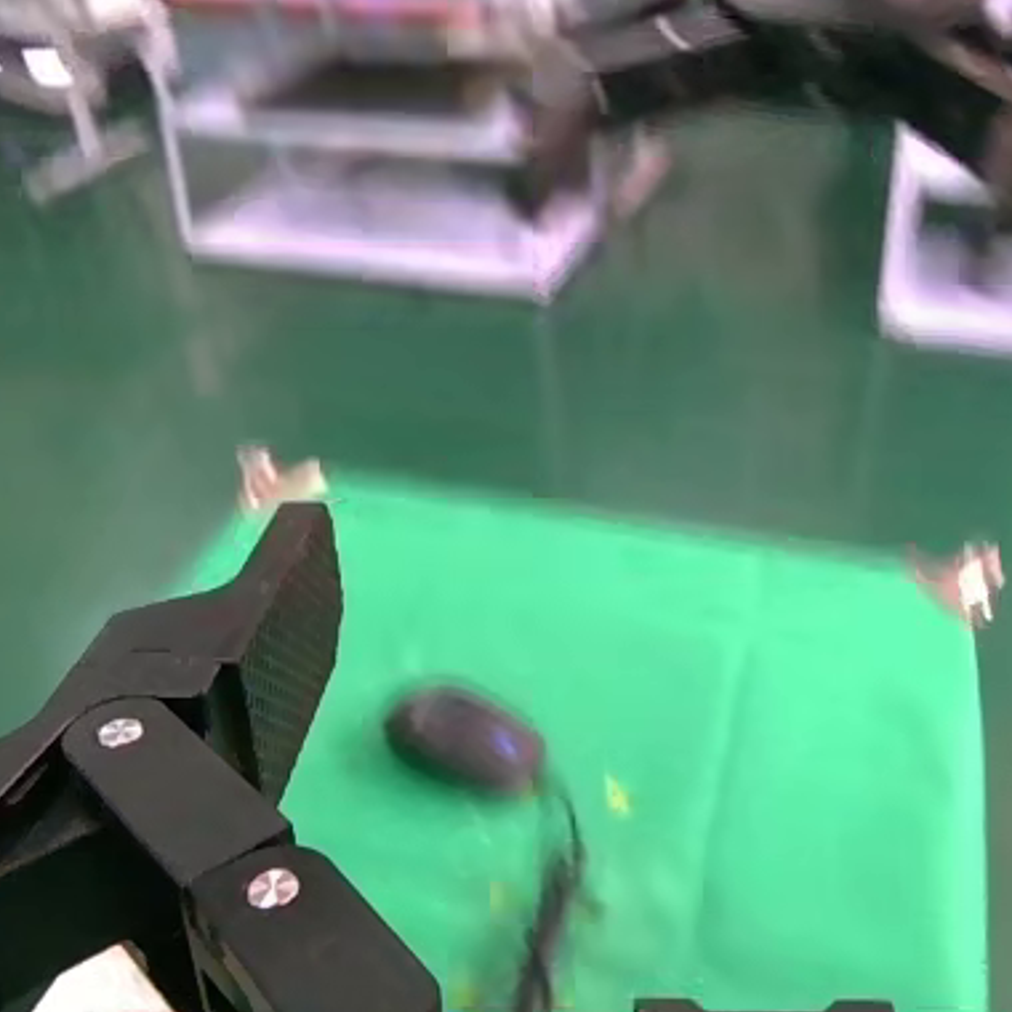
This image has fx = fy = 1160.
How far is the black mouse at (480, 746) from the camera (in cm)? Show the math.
Actual span ≈ 9.6 cm
Opposite edges: (394, 708), (542, 774)
Span in the image = √((542 - 394)² + (774 - 708)²) = 162 px
Depth = focal length · actual span / span in the image = 1160 · 9.6 / 162 = 68.7 cm
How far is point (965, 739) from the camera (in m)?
0.72
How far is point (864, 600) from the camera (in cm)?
82.3
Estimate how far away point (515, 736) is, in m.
0.68
